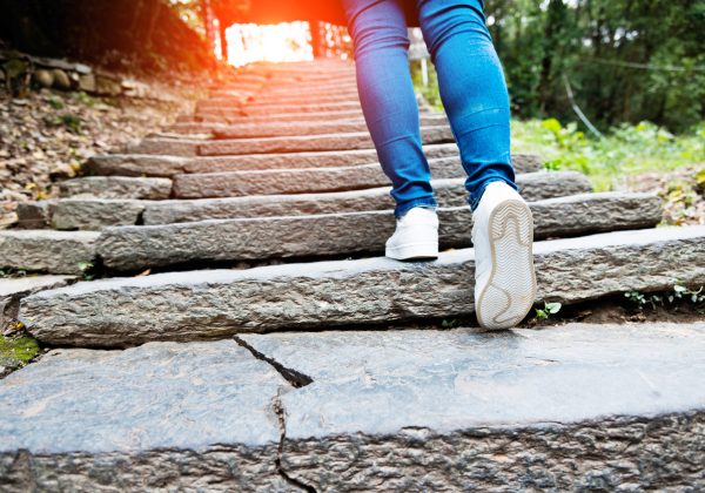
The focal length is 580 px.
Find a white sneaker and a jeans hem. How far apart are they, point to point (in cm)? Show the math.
White sneaker: pixel (503, 257), depth ≈ 108.3 cm
Jeans hem: pixel (482, 189), depth ≈ 113.5 cm
Difference in the image plane ≈ 13.5 cm
Depth difference = 113.5 − 108.3 = 5.2 cm
Straight-line distance = √(difference in the image plane² + depth difference²) = √(13.5² + 5.2²) = 14.5 cm
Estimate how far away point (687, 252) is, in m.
1.305
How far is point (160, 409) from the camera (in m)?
0.985
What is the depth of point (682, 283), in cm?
130.2
